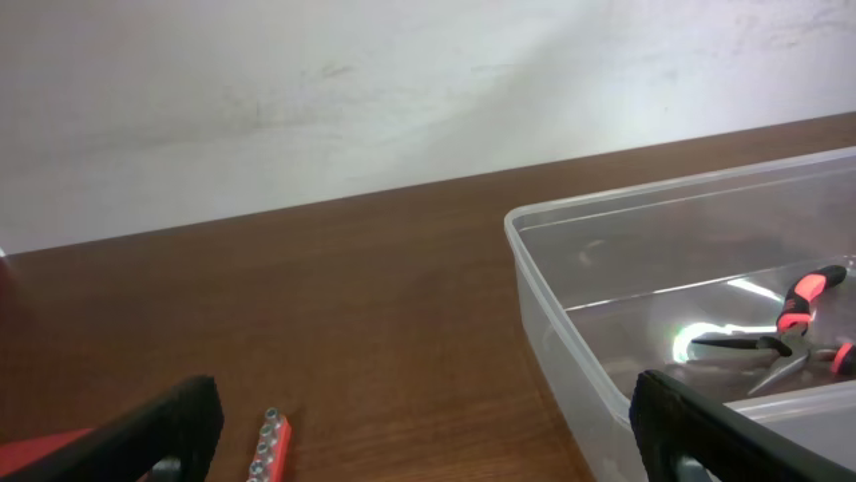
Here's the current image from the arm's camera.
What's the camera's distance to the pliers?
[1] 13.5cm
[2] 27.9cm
[2]

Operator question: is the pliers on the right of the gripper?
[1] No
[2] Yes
[2]

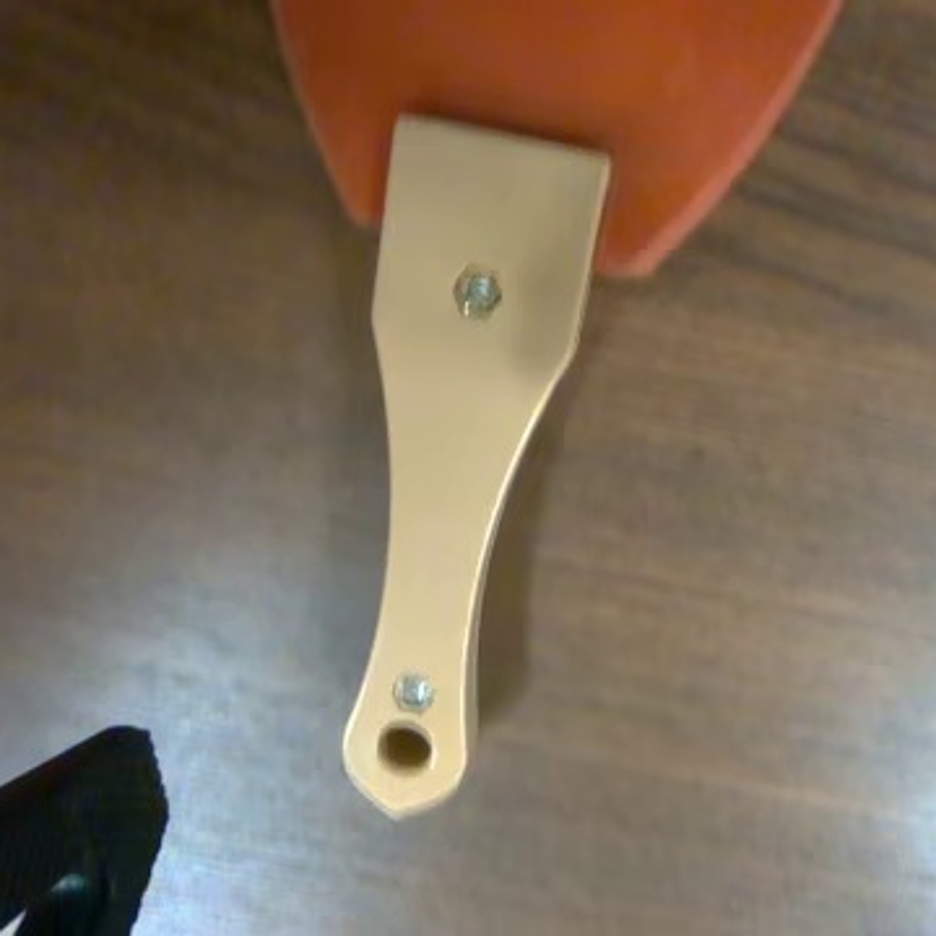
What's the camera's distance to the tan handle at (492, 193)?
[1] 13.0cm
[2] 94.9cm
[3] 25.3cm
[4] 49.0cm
[1]

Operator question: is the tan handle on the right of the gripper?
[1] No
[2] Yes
[1]

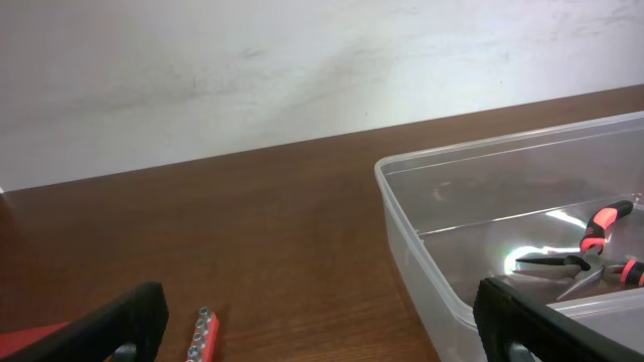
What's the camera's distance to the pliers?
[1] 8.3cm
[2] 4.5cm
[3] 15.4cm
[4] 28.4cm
[4]

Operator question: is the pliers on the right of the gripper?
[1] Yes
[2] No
[1]

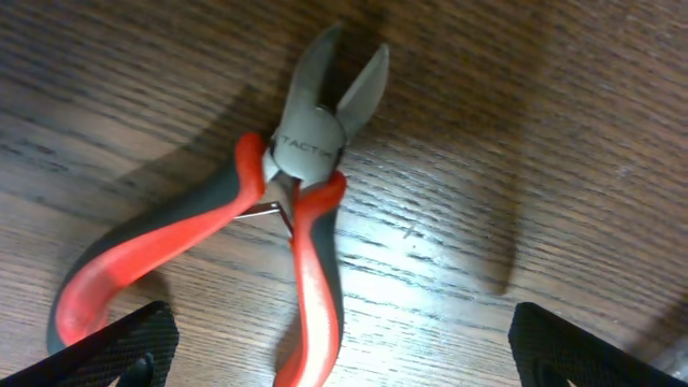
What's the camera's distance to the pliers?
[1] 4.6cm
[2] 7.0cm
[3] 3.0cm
[2]

